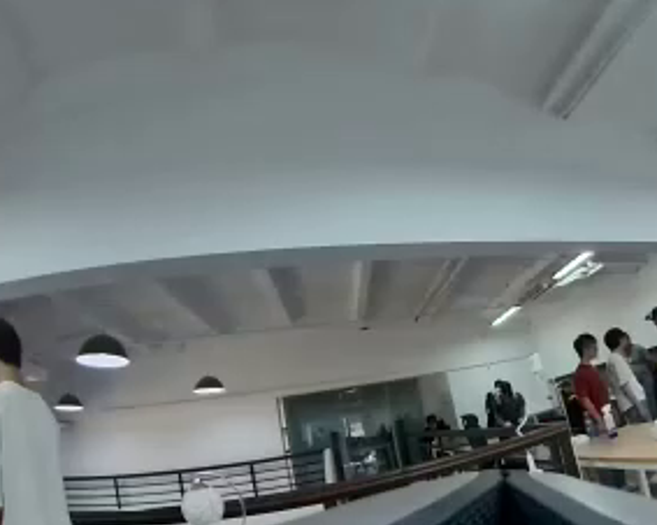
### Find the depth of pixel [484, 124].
about 2.40 metres

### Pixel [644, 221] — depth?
about 2.05 metres

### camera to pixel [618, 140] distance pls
about 2.43 metres

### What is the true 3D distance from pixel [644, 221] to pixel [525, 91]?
about 1.55 metres

